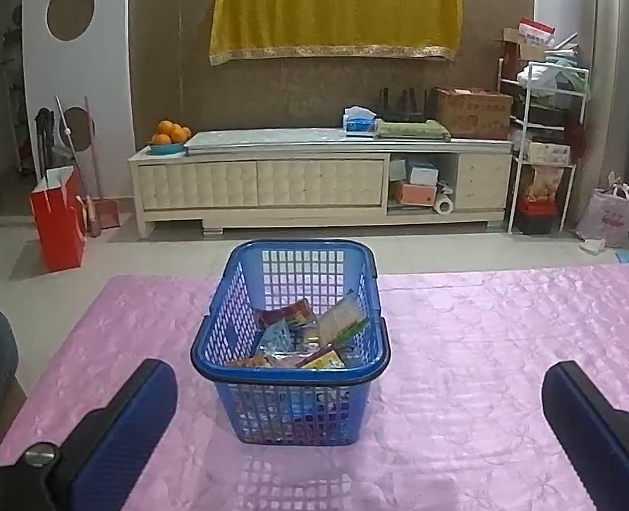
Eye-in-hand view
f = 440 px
Input: distance camera the spot at 273,0
I need it in m. Use a full sentence.
Output: Measured from the camera, the spot at 273,0 is 1.68 metres away.
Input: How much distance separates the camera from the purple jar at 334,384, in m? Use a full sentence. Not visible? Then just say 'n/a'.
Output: n/a
Input: Let me know whether the pink quilted table at 492,397 is farther from the camera than 0.8 metres. Write 1 for yes and 0 for no. Not visible? Then just say 'n/a'.
Output: 0
Input: At which pixel can you see the red paper bag, and how far away, in m? Not visible? Then just say 'n/a'.
Output: 58,220, 1.53 metres
Input: Find the distance between the cream TV cabinet at 323,185 and the camera. I need it in m. Use a full sentence. Not visible? Then just say 'n/a'.
Output: The camera is separated from the cream TV cabinet at 323,185 by 1.82 metres.
Input: Which is the more distant of the spot at 417,211 and the blue plastic basket? Use a full sentence. Not visible? Then just say 'n/a'.
Output: Comparing how far the spot at 417,211 and the blue plastic basket are from the camera, the farther is the spot at 417,211.
